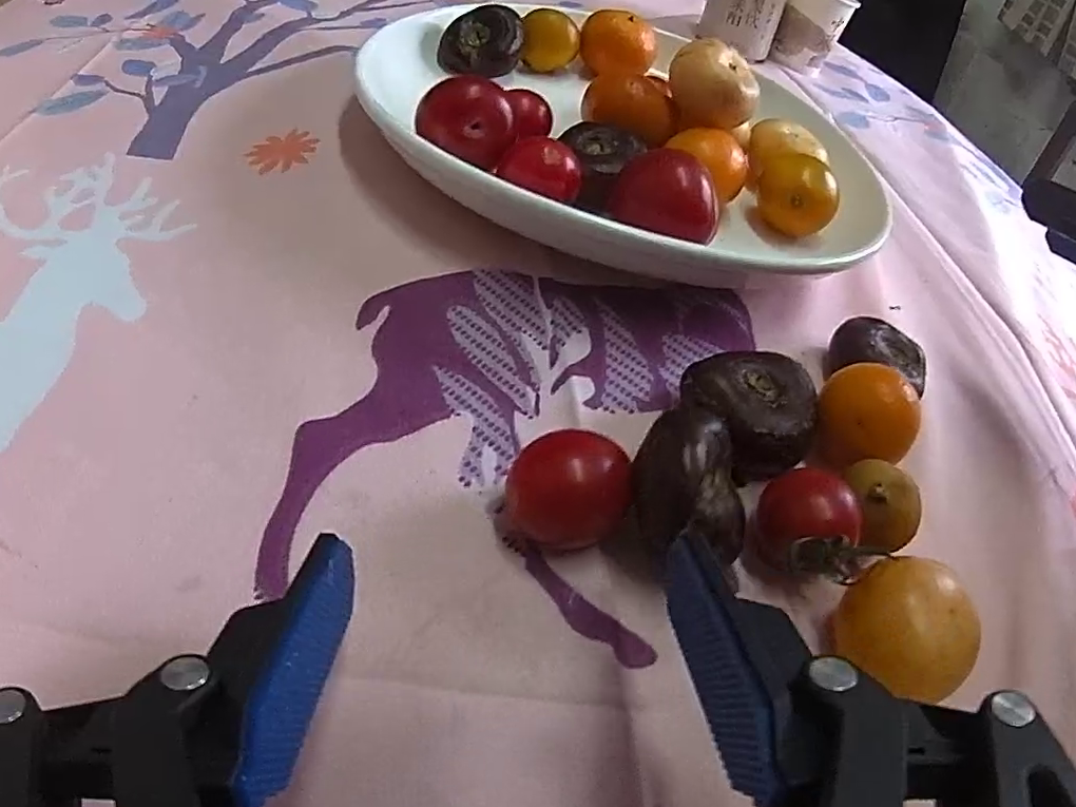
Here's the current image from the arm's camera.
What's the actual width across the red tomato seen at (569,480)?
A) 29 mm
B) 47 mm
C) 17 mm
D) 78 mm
A)
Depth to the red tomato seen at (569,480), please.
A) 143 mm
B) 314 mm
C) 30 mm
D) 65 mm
A)
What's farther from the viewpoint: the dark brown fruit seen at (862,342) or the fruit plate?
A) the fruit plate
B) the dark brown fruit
A)
